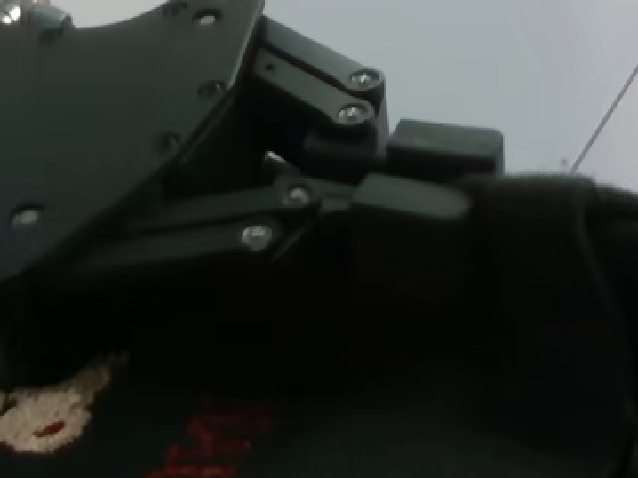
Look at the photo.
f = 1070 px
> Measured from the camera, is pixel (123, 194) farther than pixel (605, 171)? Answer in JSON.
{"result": false}
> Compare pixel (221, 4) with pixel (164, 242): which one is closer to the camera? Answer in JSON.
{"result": "pixel (164, 242)"}
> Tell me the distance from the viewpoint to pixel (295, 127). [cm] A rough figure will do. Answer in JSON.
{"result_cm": 17}
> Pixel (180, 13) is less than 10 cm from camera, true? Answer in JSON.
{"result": false}
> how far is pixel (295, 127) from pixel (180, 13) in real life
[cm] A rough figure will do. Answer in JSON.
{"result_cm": 3}
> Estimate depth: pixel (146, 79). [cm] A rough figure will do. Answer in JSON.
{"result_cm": 17}
